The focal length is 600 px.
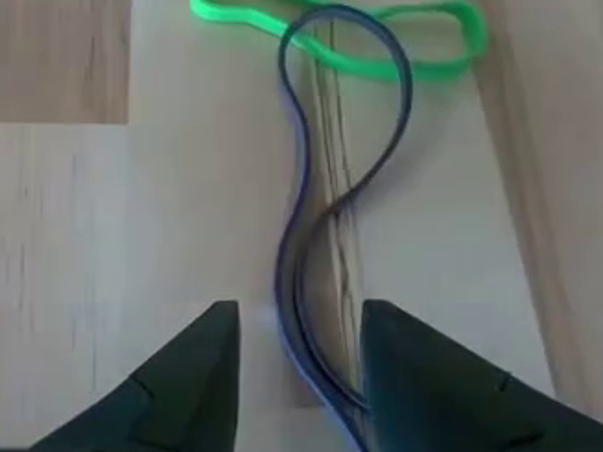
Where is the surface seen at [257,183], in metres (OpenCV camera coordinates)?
(-0.010, -0.009, 0.133)

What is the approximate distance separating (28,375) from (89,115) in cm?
5.8

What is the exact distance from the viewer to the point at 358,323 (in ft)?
0.409

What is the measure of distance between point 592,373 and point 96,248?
0.107 meters

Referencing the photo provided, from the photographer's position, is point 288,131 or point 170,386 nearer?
point 170,386

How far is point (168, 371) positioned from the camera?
0.243 feet

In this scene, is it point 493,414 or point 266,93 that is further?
point 266,93

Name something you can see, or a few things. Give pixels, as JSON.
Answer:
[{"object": "dark rubber band", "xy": [294, 288]}]

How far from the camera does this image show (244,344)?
4.65 inches

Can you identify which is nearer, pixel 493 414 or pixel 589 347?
pixel 493 414

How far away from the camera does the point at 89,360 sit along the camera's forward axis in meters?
0.110

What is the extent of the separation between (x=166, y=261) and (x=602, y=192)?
106mm

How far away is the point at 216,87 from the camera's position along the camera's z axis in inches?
5.57

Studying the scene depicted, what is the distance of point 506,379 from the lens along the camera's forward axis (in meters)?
0.076

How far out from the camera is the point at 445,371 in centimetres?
7.8

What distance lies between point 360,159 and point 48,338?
7.8cm

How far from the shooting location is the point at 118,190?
0.126 metres

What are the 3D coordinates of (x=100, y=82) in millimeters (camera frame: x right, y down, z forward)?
(-47, -34, 136)
